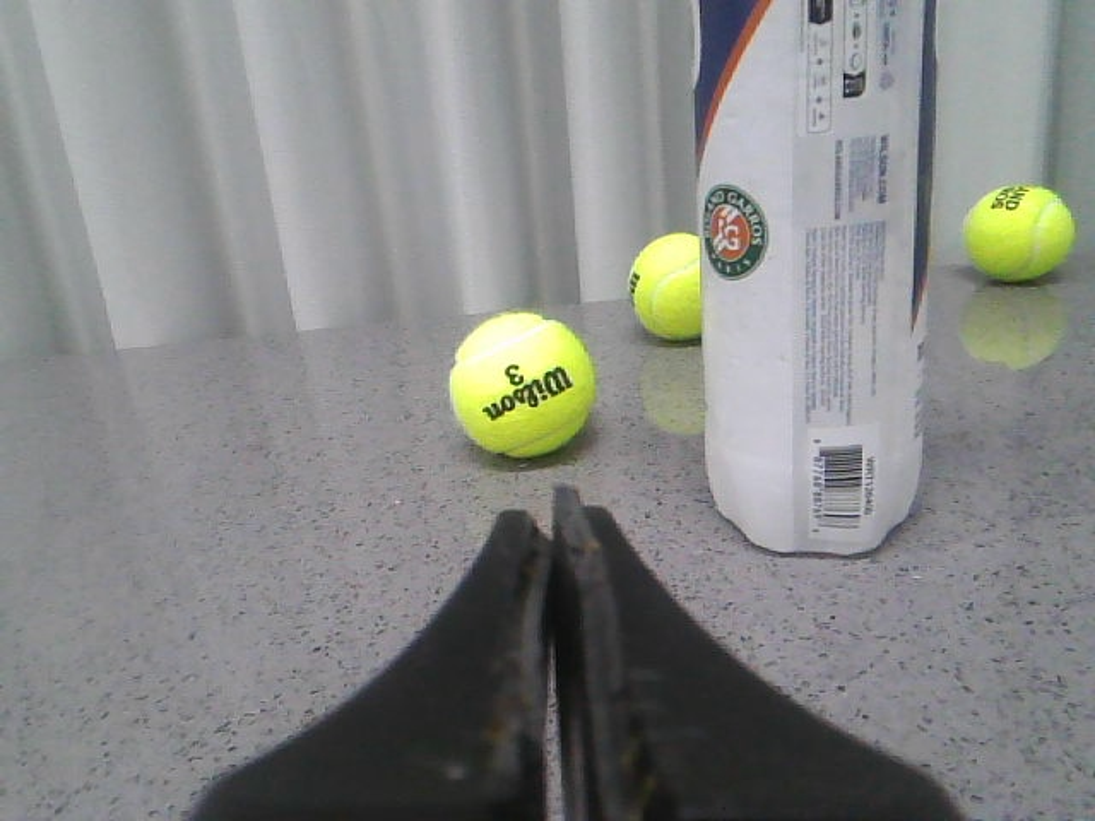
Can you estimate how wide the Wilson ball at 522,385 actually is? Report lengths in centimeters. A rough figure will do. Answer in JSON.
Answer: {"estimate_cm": 7}
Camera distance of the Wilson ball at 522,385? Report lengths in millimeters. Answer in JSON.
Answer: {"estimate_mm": 367}
